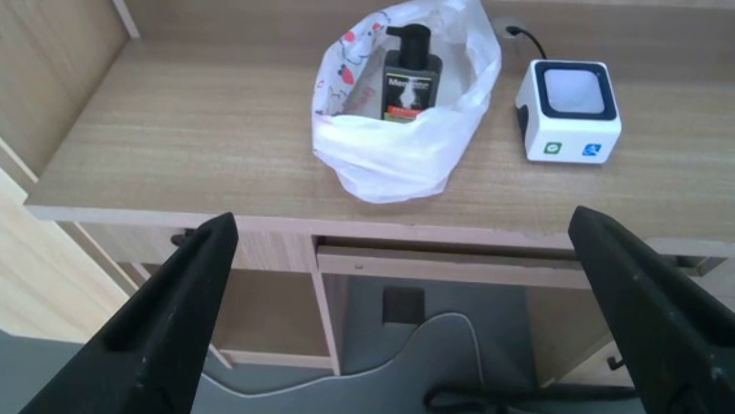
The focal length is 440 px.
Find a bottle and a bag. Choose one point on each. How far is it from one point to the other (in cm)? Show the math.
Bottle: at (411, 65), depth ≈ 44.8 cm
Bag: at (392, 158), depth ≈ 43.0 cm
Gap in the image plane ≈ 10.2 cm
Depth gap = 44.8 - 43.0 = 1.8 cm
Distance = √(gap in the image plane² + depth gap²) = √(10.2² + 1.8²) = 10.4 cm
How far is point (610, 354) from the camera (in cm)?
78.8
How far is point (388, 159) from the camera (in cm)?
43.0
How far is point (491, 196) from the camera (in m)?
0.483
